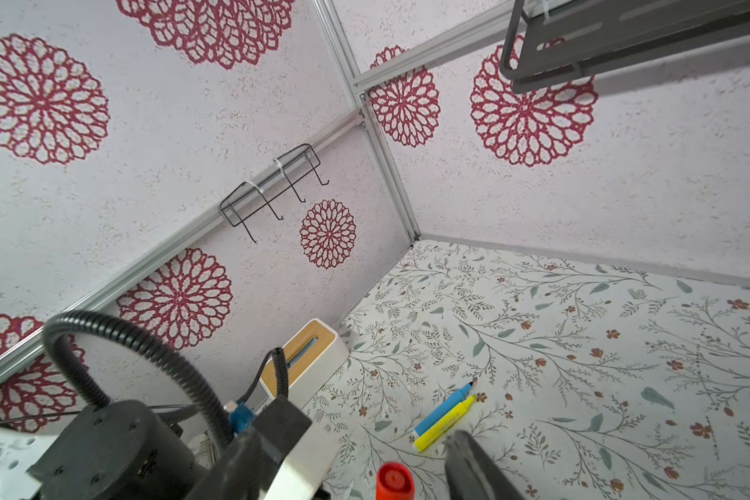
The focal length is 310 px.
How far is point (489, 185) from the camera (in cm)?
69.0
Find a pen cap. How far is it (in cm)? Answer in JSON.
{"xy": [393, 478], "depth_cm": 13.8}
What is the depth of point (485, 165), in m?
0.666
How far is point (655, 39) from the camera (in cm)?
33.8
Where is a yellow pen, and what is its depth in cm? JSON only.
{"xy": [461, 408], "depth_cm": 47.7}
